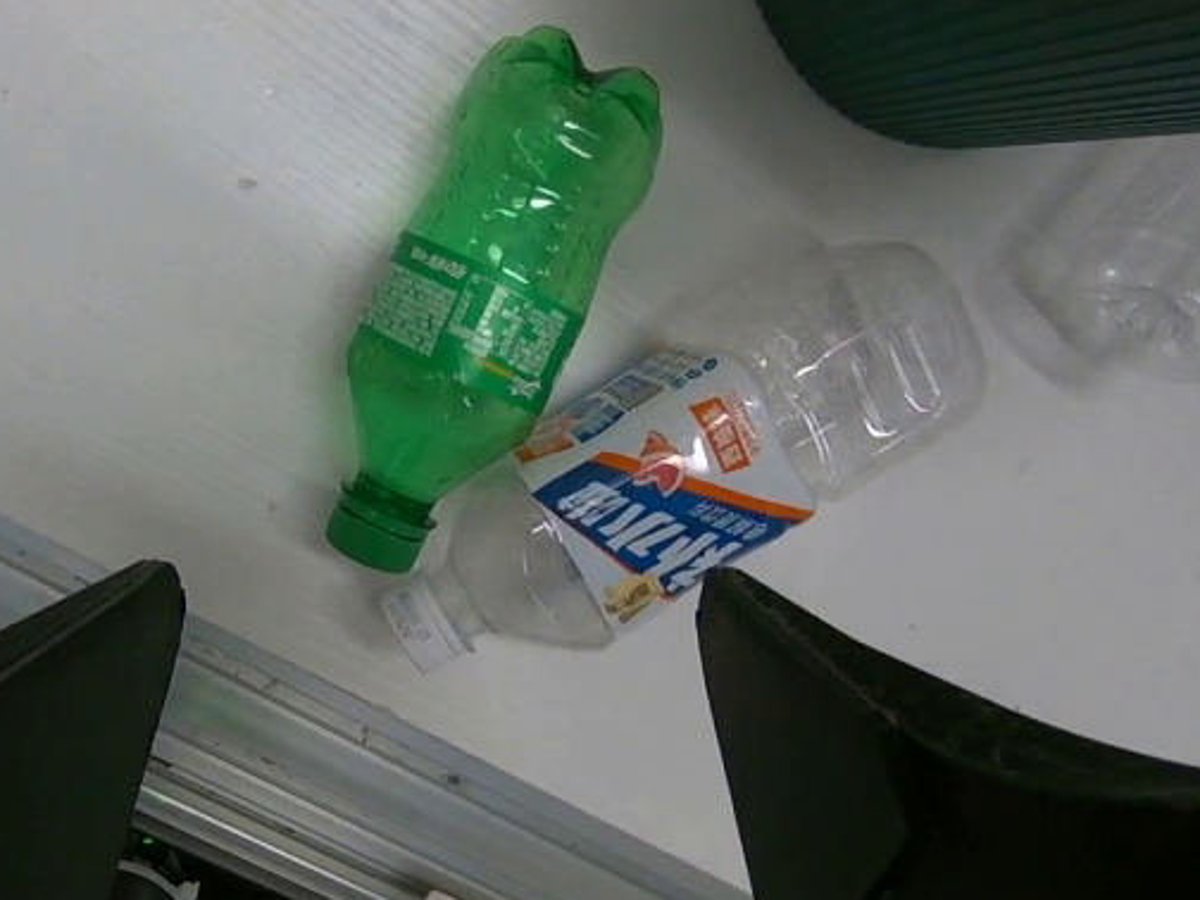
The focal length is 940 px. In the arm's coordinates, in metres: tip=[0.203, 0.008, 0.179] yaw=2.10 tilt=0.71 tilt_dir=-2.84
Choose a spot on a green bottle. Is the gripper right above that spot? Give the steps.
Green bottle: at (501, 294)
Where the gripper would land: (365, 448)
Offset right in the image ≈ 0.036 m
Offset up in the image ≈ 0.045 m
Image right, in the arm's axes = (cos(yaw), sin(yaw)) = (cos(2.10), sin(2.10)) = (-0.505, 0.863)
Image up, in the arm's axes = (-sin(yaw), cos(yaw)) = (-0.863, -0.505)
Move = offset right · image right + offset up · image up = 0.036 · (-0.505, 0.863) + 0.045 · (-0.863, -0.505) = (-0.057, 0.008) m
Goal = tip + move = (0.203, 0.008) + (-0.057, 0.008) = (0.146, 0.016) m
Distance to move = √((-0.057)² + 0.008²) = 0.058 m
Lined up (within 0.02 m)? 0.058 ≥ 0.02, so no
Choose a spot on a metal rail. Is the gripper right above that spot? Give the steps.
Metal rail: at (296, 734)
Where the gripper would land: (365, 448)
Offset right in the image ≈ -0.024 m
Offset up in the image ≈ -0.113 m
Image right, in the arm's axes = (cos(yaw), sin(yaw)) = (cos(2.10), sin(2.10)) = (-0.505, 0.863)
Image up, in the arm's axes = (-sin(yaw), cos(yaw)) = (-0.863, -0.505)
Move = offset right · image right + offset up · image up = -0.024 · (-0.505, 0.863) + (-0.113) · (-0.863, -0.505) = (0.110, 0.036) m
Goal = tip + move = (0.203, 0.008) + (0.110, 0.036) = (0.313, 0.044) m
Distance to move = √(0.110² + 0.036²) = 0.116 m
Lined up (within 0.02 m)? 0.116 ≥ 0.02, so no
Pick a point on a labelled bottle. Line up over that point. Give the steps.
Labelled bottle: at (725, 460)
Where the gripper would land: (365, 448)
Offset right in the image ≈ 0.100 m
Offset up in the image ≈ -0.002 m
Image right, in the arm's axes = (cos(yaw), sin(yaw)) = (cos(2.10), sin(2.10)) = (-0.505, 0.863)
Image up, in the arm's axes = (-sin(yaw), cos(yaw)) = (-0.863, -0.505)
Move = offset right · image right + offset up · image up = 0.100 · (-0.505, 0.863) + (-0.002) · (-0.863, -0.505) = (-0.049, 0.087) m
Goal = tip + move = (0.203, 0.008) + (-0.049, 0.087) = (0.154, 0.095) m
Distance to move = √((-0.049)² + 0.087²) = 0.100 m
Lined up before the move (within 0.02 m)? 0.100 ≥ 0.02, so no
